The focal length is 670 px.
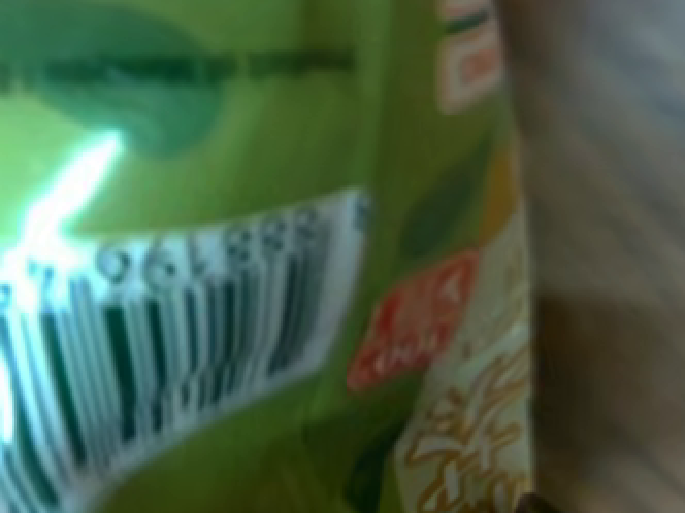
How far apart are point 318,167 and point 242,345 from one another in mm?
17

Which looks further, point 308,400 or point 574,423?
point 574,423

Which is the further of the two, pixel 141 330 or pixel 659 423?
pixel 659 423

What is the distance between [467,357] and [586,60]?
40mm

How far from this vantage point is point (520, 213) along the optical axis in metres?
0.089

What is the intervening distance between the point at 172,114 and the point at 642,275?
0.067 meters

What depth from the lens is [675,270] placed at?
0.294 feet

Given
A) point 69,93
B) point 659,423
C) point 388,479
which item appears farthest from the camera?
point 659,423

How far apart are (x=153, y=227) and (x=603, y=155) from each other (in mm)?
60

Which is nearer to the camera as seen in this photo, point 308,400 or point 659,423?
point 308,400

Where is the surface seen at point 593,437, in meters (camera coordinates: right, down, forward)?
(0.038, 0.028, 0.101)

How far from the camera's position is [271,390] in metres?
0.063

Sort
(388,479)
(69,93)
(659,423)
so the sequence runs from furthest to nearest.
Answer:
1. (659,423)
2. (388,479)
3. (69,93)

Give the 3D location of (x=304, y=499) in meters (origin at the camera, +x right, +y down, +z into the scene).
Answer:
(-0.004, 0.024, 0.066)

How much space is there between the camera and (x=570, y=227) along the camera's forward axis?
91mm

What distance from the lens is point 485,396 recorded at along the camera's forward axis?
0.083 meters

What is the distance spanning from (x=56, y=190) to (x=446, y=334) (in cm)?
4.5

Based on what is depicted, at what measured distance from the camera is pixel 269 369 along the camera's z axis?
62 millimetres

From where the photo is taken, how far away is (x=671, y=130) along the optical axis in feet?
0.275

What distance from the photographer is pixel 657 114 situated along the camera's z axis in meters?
0.084

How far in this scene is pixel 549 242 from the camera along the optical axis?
9.3 centimetres

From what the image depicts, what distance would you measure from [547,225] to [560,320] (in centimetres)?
1.4

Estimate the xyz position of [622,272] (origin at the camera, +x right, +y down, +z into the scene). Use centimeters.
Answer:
(3.8, 0.2, 9.2)
